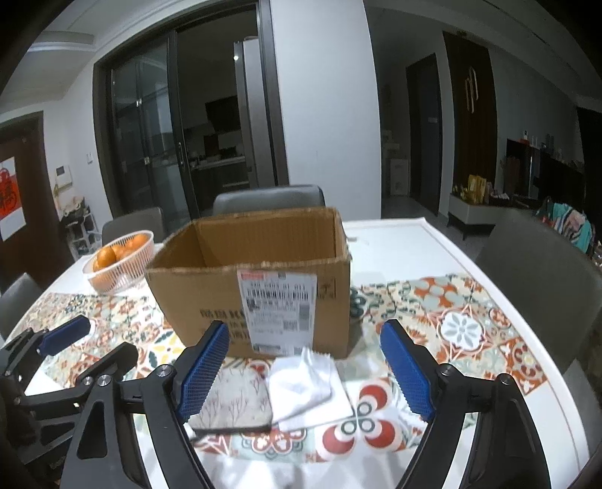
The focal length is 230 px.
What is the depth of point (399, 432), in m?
0.18
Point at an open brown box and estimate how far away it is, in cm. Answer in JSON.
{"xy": [256, 290], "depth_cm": 21.4}
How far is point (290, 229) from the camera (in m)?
0.33
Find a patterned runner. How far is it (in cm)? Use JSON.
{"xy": [463, 320], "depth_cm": 29.2}
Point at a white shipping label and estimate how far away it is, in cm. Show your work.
Position in the image: (280, 307)
Edges: (243, 311), (314, 315)
Apparent span = √((314 − 243)² + (315 − 311)²) = 71 px
True span ≈ 7.4 cm
Distance from the camera = focal length × true span / apparent span = 230 × 7.4 / 71 = 24.0 cm
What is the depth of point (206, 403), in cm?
20.9
